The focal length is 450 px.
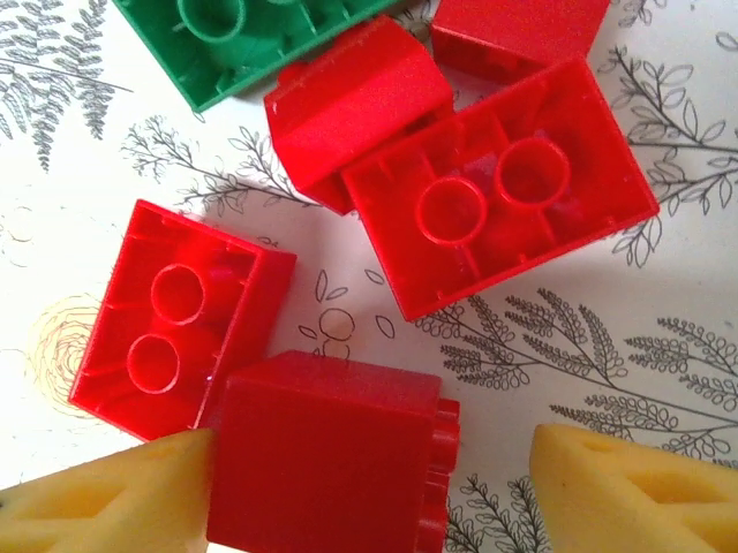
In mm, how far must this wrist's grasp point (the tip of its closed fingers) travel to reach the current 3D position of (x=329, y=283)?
39

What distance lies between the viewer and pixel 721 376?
0.09 m

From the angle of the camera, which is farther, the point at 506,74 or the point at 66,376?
the point at 66,376

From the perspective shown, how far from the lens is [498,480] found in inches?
4.01

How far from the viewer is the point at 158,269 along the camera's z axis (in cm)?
10.2

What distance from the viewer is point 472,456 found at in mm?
103

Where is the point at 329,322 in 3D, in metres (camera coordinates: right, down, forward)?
(-0.011, 0.011, 0.110)

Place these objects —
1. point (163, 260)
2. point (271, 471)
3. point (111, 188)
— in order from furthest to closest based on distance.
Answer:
point (111, 188) > point (163, 260) > point (271, 471)

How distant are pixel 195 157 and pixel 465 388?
90 millimetres

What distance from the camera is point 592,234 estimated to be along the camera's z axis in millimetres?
76

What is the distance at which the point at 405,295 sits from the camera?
0.08m

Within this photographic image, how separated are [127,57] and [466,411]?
0.13 meters

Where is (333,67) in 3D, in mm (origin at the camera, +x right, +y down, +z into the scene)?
(-8, -41, 88)

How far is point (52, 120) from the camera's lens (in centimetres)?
12.6

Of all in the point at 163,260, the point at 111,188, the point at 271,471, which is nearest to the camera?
the point at 271,471

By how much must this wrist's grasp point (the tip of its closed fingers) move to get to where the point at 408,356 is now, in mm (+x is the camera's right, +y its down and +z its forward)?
(7, -17, 13)

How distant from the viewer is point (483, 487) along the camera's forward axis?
0.336 ft

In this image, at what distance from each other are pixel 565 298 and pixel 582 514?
0.04 meters

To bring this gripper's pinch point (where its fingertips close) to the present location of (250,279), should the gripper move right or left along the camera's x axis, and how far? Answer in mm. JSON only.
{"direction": "left", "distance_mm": 25}

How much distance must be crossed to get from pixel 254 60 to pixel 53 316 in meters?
0.09

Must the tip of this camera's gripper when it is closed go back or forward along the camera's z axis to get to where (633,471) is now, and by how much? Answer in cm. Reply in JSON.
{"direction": "back", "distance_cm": 2.3}

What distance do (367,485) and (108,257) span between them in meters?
0.09

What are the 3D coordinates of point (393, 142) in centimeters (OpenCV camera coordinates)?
(0.4, -2.4, 8.0)

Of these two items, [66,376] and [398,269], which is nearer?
[398,269]

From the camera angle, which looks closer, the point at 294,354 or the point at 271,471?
the point at 271,471

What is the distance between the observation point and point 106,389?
102mm
